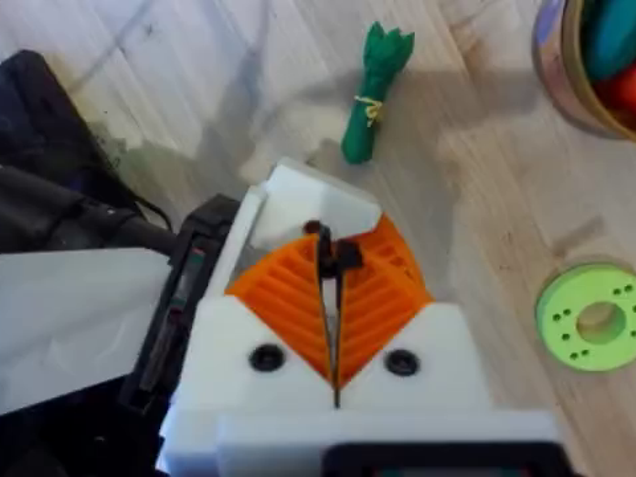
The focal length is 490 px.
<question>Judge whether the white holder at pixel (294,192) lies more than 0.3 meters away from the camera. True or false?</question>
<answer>False</answer>
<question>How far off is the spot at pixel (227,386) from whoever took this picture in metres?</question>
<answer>0.130 meters</answer>
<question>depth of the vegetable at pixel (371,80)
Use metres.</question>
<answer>0.348 meters</answer>
